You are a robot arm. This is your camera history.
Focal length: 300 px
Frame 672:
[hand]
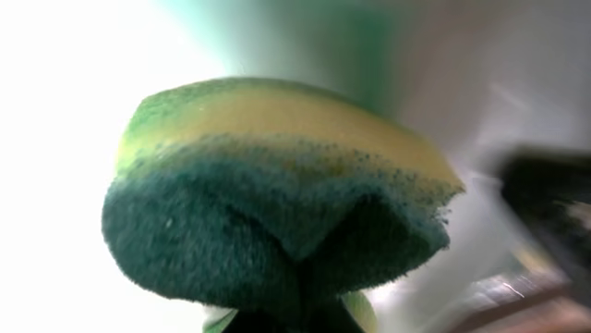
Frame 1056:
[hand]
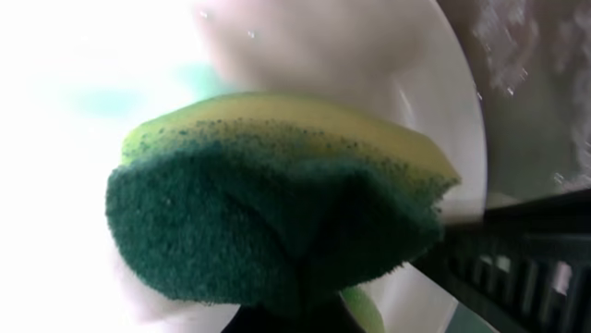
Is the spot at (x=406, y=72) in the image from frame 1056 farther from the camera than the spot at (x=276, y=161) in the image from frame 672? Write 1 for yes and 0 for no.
1

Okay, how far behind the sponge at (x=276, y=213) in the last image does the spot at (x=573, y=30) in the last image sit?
6 cm

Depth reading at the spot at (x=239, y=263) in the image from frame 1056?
7 cm

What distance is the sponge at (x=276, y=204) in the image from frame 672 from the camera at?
7 cm

